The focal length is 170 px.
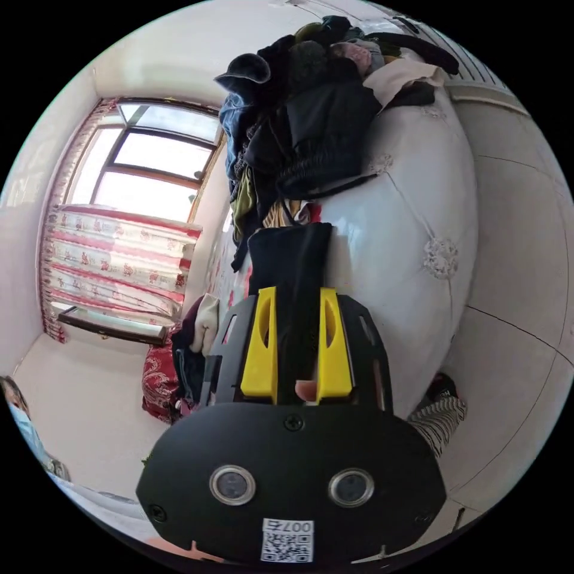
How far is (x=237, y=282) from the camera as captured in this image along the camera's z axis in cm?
46.9

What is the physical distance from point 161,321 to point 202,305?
1.201 m

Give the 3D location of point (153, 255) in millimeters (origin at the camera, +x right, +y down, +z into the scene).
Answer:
(-1244, -361, 1295)

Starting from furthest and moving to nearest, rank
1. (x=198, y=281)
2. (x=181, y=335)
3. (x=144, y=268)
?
(x=198, y=281), (x=144, y=268), (x=181, y=335)

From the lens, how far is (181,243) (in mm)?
1397

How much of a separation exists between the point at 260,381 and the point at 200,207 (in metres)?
1.910

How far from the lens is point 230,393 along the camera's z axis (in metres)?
0.059

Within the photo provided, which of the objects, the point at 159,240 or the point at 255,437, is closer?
the point at 255,437

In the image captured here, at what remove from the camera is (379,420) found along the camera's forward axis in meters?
0.042

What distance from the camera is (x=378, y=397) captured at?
55mm

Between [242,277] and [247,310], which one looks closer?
[247,310]

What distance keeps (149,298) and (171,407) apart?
1006mm

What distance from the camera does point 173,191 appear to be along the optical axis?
148.9 cm

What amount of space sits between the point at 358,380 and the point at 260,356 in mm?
44

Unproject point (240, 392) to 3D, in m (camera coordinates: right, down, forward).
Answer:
(-0.018, 0.040, 0.061)

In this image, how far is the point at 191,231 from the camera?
4.509 feet

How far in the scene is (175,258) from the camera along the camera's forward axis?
4.610 feet

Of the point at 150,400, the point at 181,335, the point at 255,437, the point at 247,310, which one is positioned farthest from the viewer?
the point at 150,400

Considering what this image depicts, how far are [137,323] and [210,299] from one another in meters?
1.238

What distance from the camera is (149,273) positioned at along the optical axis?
129.3 centimetres

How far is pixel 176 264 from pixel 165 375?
1.004 m

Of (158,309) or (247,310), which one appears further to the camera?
(158,309)

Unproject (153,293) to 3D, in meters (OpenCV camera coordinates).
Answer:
(-1.250, -0.005, 1.318)
